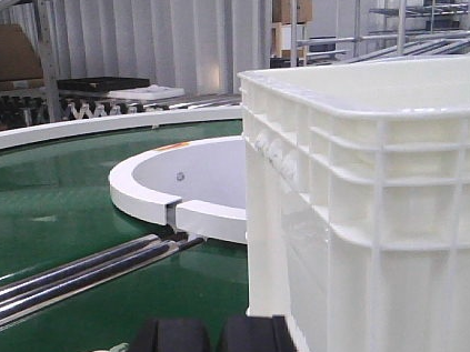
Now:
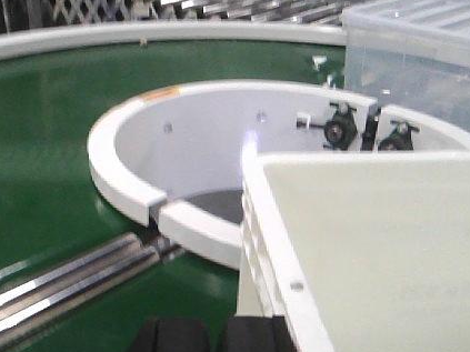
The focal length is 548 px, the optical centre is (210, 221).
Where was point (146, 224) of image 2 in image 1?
[164, 224]
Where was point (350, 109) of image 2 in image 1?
hidden
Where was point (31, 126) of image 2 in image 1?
[57, 179]
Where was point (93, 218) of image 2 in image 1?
[116, 227]
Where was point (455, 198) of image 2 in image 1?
[425, 99]
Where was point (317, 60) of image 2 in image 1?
hidden
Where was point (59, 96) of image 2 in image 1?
[81, 161]
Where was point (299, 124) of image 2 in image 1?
hidden
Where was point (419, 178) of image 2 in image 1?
[391, 81]
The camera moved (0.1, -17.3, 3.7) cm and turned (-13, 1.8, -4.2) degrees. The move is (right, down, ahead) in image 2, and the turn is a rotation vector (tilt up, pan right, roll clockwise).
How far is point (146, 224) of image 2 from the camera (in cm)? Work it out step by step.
In image 1: (164, 224)
Lens distortion: small
With the camera's turn undone = (164, 224) rotated by (13, -1.8, 4.2) degrees = (150, 93)
Shift in y = 93 - 224 = -131 px
Pixels from centre = 93 - 221 = -128 px
Depth = (focal length * move down - pixels from centre * move ahead) / shift = (548 * (-17.3) - (-128) * 3.7) / (-131) = (-9480.4 - (-473.6)) / (-131) = -9006.8 / (-131) = 68.8 cm
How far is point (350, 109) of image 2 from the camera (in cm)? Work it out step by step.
In image 1: hidden, so can't triangulate
Depth by eye ~ 105.6 cm
